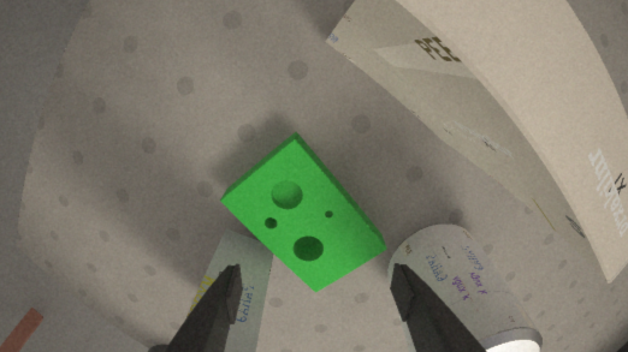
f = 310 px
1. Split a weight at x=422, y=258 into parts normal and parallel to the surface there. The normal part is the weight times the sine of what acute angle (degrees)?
0
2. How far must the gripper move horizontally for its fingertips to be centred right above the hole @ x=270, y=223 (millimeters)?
32
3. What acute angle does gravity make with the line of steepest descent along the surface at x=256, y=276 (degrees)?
0
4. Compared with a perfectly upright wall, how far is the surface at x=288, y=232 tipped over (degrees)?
90
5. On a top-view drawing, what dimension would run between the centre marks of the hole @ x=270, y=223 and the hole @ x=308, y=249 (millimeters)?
30
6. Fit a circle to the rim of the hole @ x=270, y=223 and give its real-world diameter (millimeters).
8
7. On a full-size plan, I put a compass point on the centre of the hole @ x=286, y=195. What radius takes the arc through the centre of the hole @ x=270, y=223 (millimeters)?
22
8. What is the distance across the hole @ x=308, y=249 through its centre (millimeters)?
20
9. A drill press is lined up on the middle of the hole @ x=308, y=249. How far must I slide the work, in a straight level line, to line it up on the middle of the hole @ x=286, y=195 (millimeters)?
40
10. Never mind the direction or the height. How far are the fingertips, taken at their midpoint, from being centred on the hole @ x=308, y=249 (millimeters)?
36
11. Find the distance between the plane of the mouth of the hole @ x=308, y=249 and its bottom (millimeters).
18
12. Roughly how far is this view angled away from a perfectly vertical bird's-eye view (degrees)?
21
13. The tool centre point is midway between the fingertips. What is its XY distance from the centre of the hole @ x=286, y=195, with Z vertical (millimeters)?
18
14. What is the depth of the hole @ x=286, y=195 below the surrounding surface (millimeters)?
6
